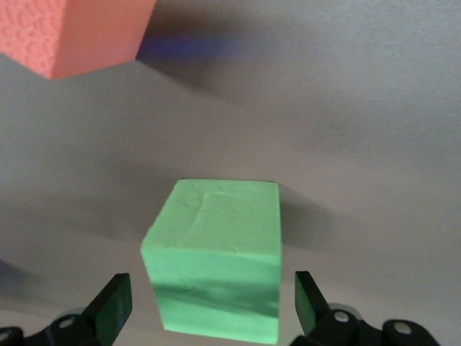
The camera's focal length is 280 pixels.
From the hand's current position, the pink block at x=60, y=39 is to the left.
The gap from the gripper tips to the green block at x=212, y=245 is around 56 mm.
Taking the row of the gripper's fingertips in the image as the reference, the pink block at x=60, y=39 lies above it.
